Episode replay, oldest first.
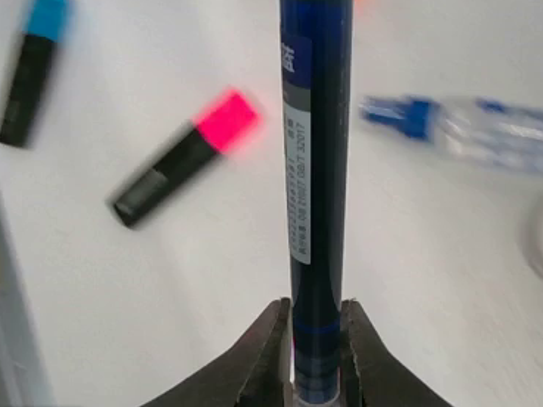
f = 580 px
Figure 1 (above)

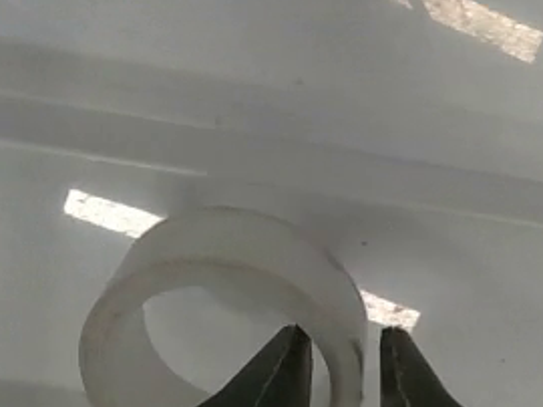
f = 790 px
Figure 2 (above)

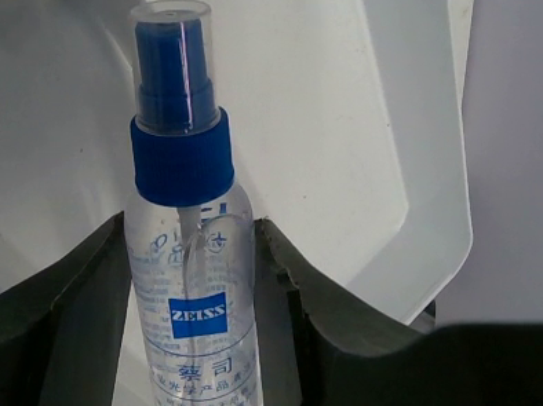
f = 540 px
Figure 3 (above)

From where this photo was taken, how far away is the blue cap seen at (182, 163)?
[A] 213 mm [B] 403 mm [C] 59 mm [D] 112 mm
[D]
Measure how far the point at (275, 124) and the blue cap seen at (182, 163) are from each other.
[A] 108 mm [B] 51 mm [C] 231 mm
[A]
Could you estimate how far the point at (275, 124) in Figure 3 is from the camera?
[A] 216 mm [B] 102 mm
[A]
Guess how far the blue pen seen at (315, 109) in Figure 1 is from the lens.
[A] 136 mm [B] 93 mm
[B]
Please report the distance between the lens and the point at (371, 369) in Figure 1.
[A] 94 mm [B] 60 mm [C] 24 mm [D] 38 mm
[A]
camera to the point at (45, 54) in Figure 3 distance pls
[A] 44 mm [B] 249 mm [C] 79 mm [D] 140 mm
[D]
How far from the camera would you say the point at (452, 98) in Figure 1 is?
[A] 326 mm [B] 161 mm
[A]
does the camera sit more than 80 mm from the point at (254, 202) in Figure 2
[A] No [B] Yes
[B]
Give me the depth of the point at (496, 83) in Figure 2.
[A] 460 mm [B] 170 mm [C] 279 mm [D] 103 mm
[B]
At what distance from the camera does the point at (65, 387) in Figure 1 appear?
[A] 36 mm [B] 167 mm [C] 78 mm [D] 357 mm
[D]
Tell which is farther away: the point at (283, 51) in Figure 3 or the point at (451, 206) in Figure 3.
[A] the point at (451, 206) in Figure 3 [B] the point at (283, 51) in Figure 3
[A]
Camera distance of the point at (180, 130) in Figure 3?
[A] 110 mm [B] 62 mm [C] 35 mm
[A]
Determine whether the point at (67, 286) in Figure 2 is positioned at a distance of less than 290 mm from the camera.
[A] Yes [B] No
[A]
